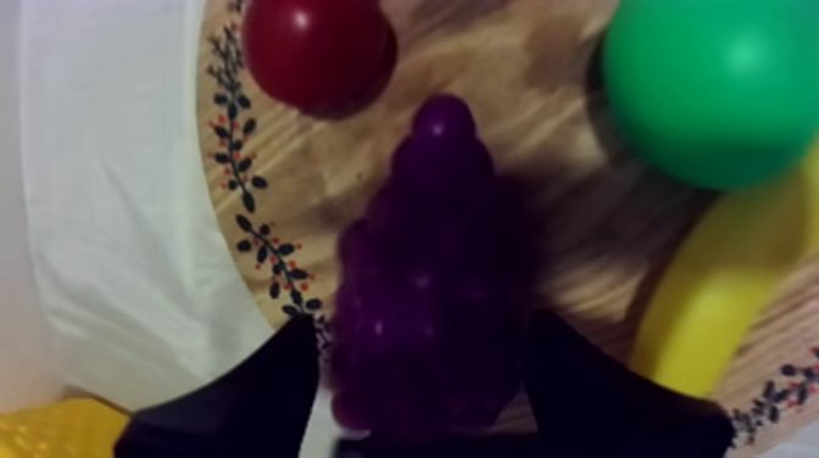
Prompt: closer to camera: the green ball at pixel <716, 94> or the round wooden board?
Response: The green ball is nearer the lens.

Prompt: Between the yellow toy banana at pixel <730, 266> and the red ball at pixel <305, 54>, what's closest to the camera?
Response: I'd say the yellow toy banana.

